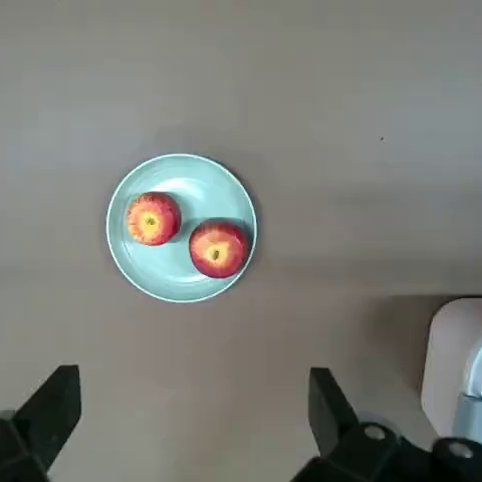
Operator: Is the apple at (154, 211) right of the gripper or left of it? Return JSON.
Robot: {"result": "left"}
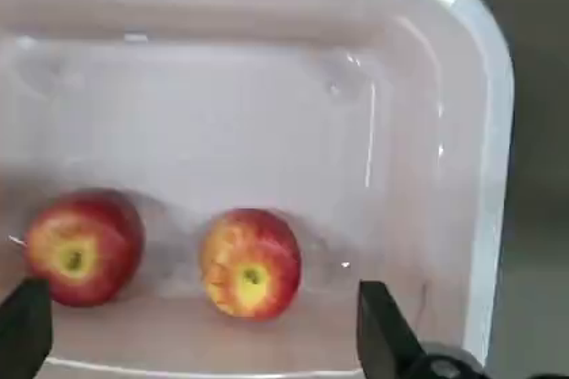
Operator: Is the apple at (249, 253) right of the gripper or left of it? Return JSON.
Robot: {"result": "right"}
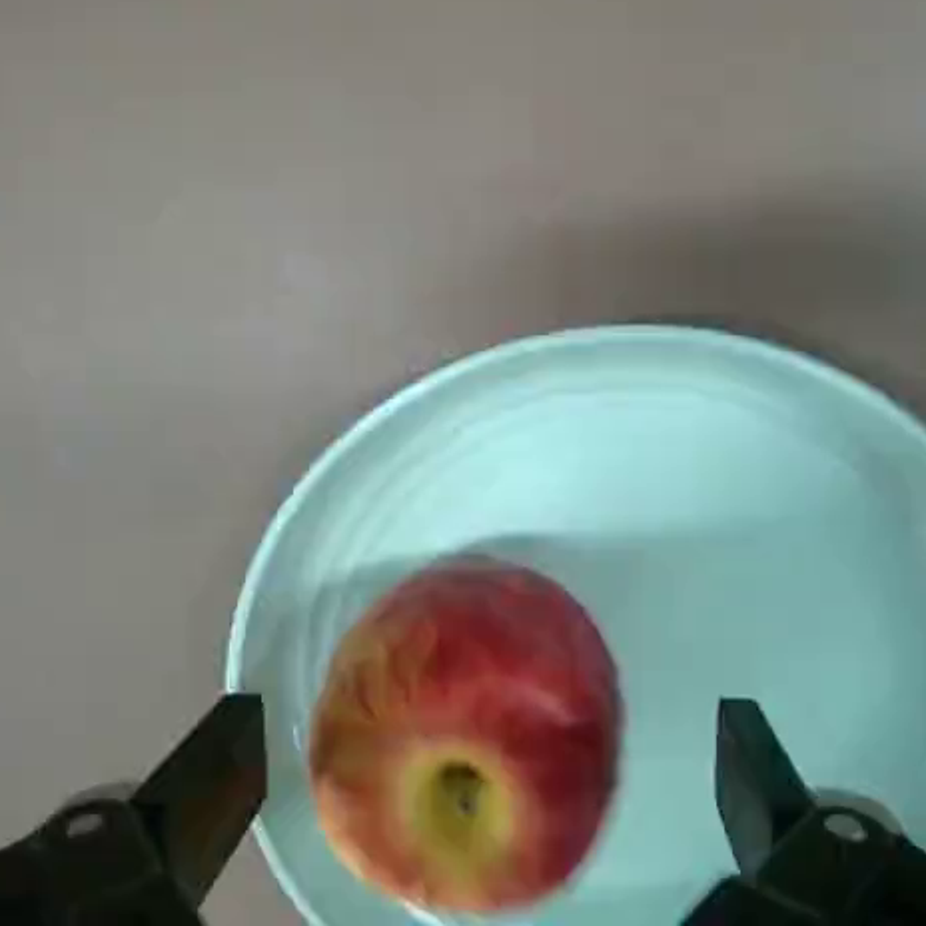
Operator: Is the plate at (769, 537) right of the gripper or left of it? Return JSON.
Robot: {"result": "right"}
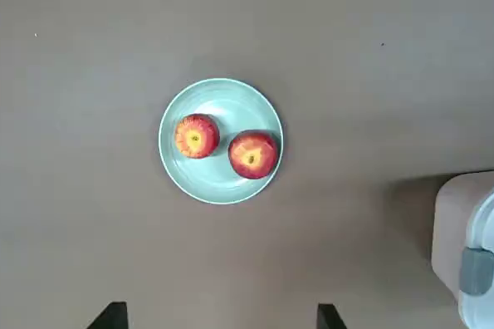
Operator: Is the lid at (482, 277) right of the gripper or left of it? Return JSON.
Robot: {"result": "right"}
